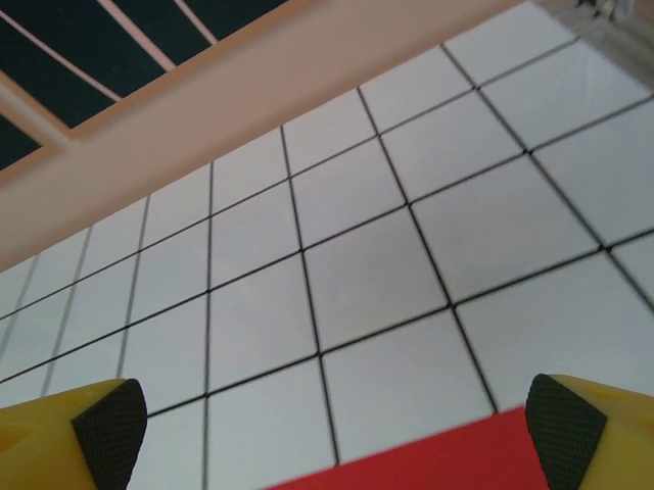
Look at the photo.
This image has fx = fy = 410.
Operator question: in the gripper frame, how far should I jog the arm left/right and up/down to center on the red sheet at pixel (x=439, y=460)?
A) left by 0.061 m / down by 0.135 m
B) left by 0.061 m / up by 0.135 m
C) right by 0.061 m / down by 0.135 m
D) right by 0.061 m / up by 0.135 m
C
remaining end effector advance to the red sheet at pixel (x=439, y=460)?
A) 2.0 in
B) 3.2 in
B
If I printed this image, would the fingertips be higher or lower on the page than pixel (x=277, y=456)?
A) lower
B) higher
B
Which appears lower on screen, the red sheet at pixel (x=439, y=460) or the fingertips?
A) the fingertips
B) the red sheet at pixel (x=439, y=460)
B
